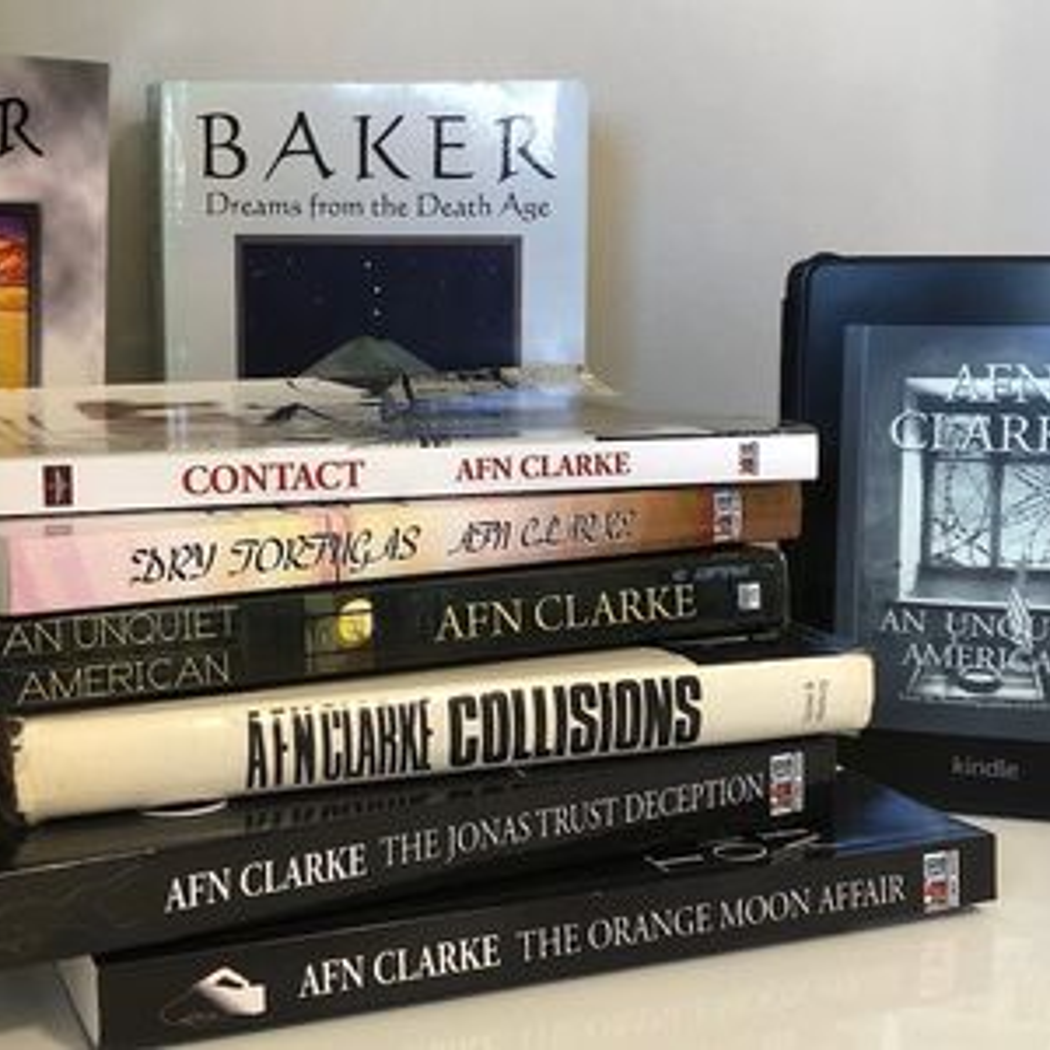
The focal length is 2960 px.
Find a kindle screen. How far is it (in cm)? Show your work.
Pixel: (1002, 526)
Edge pixels: (988, 327), (1027, 740)
Apparent size = √((1027 - 988)² + (740 - 327)²) = 415 px
True size ≈ 12.2 cm
Depth = focal length × true size / apparent size = 2960 × 12.2 / 415 = 87.0 cm
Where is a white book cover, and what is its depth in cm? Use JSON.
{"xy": [334, 446], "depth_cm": 78.4}
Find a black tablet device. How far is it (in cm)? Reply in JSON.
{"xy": [1016, 523], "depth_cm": 87.2}
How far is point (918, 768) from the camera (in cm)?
88.2
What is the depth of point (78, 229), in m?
0.911
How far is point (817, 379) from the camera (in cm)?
88.4
